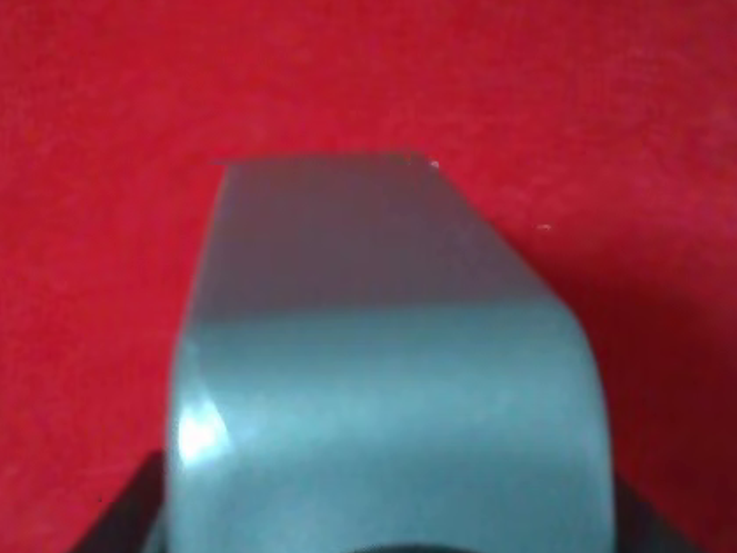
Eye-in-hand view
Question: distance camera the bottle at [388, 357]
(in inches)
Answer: Approx. 3.5 in

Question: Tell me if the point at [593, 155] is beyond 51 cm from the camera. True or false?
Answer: False

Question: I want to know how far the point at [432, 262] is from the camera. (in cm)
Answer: Approx. 10.8 cm

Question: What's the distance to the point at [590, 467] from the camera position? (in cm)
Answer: Approx. 8.9 cm

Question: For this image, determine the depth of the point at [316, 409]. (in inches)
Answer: Approx. 3.4 in

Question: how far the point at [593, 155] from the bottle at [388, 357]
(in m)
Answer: Approx. 0.248 m

